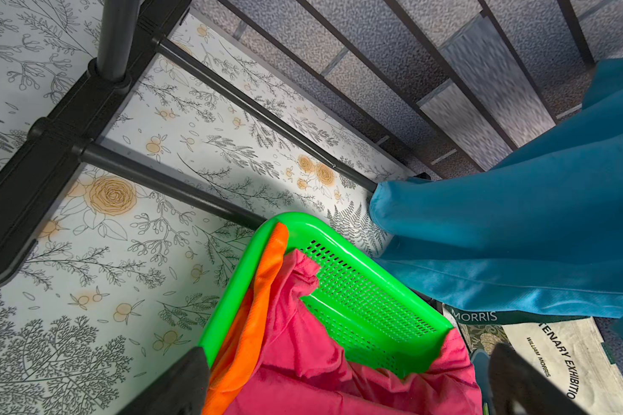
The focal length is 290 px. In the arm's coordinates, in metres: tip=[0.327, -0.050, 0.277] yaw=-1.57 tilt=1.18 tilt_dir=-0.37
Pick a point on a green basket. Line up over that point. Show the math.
Green basket: pixel (390, 332)
Where the gripper would land: (156, 377)
Gap right in the picture ~ 0.296 m
Gap up in the picture ~ 0.062 m
Picture right, in the arm's axes = (cos(yaw), sin(yaw)) = (cos(-1.57), sin(-1.57)) = (0.001, -1.000)
Picture up, in the arm's axes = (-sin(yaw), cos(yaw)) = (1.000, 0.001)
Move = gap right * picture right + gap up * picture up = 0.296 * (0.001, -1.000) + 0.062 * (1.000, 0.001) = (0.062, -0.296) m
Target = tip + move = (0.327, -0.050) + (0.062, -0.296) = (0.389, -0.346) m
Distance to move = sqrt(0.062**2 + (-0.296)**2) = 0.302 m
Lined up before moving (within 0.02 m)? 0.302 >= 0.02, so no
